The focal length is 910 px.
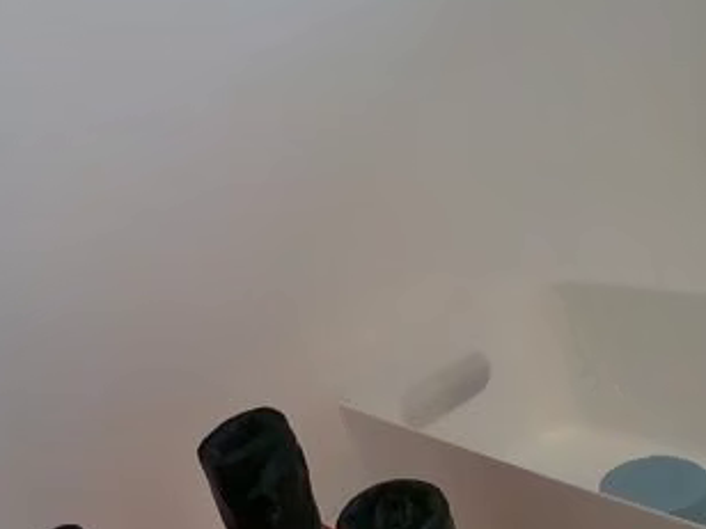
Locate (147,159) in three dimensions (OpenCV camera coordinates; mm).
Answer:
(-119, -61, 518)

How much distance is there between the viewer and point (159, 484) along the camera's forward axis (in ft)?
1.779

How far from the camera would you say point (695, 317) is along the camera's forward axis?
552mm

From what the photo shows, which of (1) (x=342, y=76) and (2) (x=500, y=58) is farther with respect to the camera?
(2) (x=500, y=58)

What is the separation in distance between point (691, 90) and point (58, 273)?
551mm

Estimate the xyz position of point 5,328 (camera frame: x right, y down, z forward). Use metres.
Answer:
(-0.191, 0.035, 0.477)

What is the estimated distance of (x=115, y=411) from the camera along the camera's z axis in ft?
1.706

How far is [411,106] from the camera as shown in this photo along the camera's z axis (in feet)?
2.056

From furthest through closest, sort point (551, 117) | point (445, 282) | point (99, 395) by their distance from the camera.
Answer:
point (551, 117) > point (445, 282) > point (99, 395)

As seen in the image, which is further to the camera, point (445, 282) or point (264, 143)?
point (445, 282)

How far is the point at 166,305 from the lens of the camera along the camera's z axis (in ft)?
1.750

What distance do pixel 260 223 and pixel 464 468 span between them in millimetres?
207

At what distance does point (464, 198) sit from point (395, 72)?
105mm

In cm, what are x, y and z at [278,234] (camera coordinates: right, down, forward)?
(-4.8, -1.8, 57.5)

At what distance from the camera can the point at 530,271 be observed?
2.327 feet

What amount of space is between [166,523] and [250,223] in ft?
0.641

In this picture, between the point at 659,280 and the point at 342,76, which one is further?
the point at 659,280

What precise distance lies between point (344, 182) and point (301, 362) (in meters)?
0.122

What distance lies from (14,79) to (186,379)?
20.1cm

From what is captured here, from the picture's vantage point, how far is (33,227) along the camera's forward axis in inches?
18.98

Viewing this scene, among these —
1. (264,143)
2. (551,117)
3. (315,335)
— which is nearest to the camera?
(264,143)

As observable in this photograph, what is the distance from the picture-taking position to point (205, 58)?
535mm

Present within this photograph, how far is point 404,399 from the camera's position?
580 millimetres
